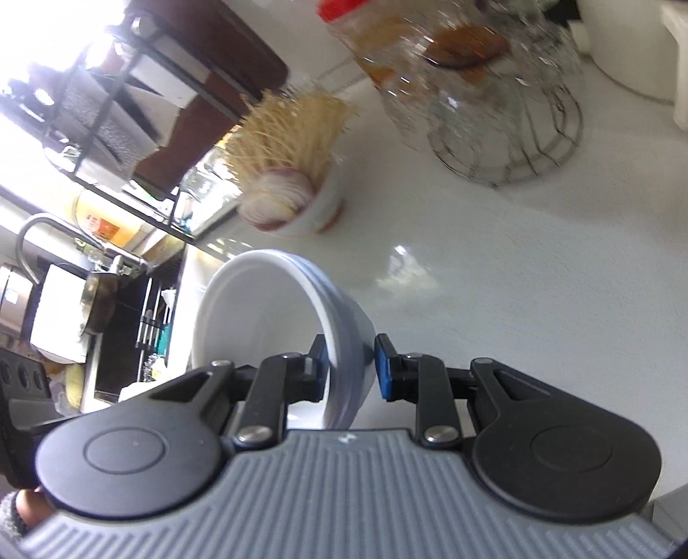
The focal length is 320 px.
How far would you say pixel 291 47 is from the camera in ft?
1.339

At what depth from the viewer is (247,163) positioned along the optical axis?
0.338m

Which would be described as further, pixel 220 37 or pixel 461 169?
pixel 220 37

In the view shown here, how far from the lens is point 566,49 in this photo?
17.9cm

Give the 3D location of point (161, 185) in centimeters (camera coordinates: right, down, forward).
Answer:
(-36.7, -15.4, 53.5)

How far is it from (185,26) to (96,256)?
2.581ft

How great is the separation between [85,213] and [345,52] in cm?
83.2

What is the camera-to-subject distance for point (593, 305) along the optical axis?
0.587 feet

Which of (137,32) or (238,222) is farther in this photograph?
(238,222)

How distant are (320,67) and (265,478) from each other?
0.539 meters

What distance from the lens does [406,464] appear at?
0.047 metres

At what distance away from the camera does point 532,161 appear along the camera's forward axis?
0.245 metres

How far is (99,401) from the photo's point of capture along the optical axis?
2.435 ft

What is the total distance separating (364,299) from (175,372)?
37.9 cm

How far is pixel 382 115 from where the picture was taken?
401mm

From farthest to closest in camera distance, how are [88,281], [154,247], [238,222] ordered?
[88,281], [154,247], [238,222]

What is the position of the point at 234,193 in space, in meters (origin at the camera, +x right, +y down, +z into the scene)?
(-0.206, -0.127, 0.539)

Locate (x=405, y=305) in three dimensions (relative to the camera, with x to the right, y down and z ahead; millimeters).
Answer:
(50, 36, 274)

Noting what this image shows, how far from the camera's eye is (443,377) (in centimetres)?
8.2

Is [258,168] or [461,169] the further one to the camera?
[258,168]

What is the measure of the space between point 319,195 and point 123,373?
2.720 ft

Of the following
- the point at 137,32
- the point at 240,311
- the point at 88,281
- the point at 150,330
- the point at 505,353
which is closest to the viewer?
the point at 240,311

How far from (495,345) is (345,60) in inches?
18.25
